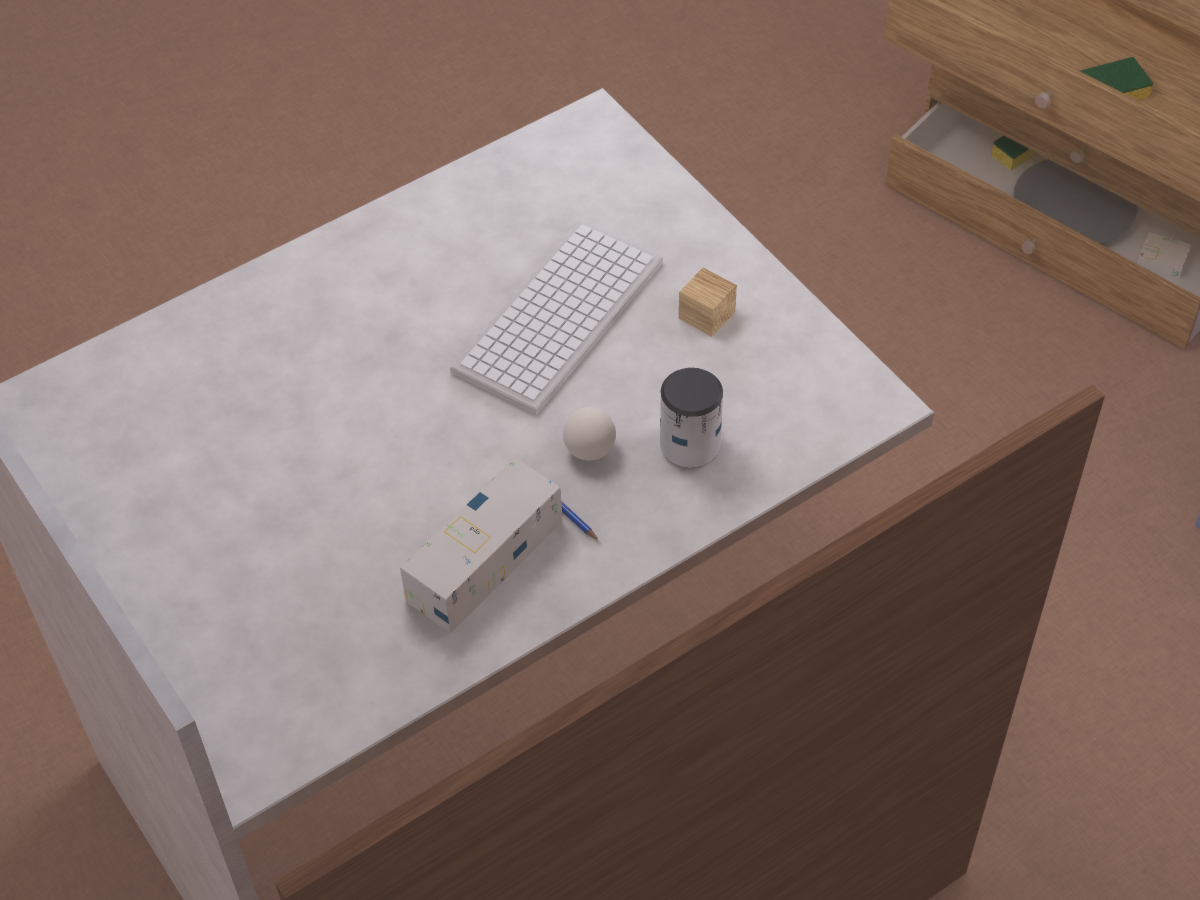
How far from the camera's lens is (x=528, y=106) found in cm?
417.8

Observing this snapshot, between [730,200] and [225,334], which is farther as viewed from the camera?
[730,200]

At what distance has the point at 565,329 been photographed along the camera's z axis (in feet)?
8.417

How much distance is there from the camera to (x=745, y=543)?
3505 millimetres

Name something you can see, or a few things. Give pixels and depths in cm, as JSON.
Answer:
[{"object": "cube", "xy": [707, 301], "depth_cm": 254.3}, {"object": "can", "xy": [691, 417], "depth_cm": 236.6}]

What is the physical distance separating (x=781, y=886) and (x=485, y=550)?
2.247ft

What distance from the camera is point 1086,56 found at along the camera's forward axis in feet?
11.801

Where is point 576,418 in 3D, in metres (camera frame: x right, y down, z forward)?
(-0.028, -0.038, 2.422)

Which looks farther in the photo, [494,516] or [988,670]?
[988,670]

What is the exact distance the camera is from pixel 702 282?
2.562 meters

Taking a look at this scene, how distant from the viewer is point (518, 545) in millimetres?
2338

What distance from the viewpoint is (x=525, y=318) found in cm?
257.8

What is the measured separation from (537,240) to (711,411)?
44.6cm

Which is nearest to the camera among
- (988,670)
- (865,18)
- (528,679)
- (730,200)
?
(988,670)

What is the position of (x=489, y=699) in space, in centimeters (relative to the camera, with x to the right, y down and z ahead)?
(-18.2, 41.1, 332.6)

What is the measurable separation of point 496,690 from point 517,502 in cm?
105.8

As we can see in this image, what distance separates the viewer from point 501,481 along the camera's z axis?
92.71 inches

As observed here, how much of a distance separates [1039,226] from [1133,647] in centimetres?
86.4
